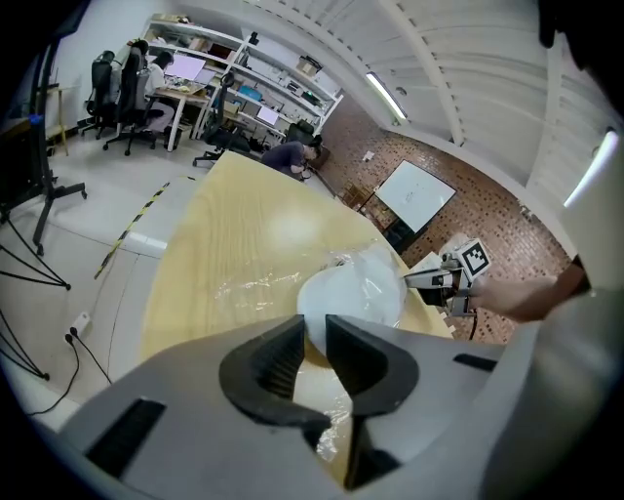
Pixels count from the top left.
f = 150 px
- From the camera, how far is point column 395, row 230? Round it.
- 224 cm
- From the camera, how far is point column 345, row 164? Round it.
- 419 cm
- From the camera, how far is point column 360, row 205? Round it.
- 319 cm
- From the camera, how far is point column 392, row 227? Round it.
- 230 cm
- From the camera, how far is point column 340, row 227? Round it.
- 35 cm
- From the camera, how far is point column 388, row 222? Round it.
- 236 cm
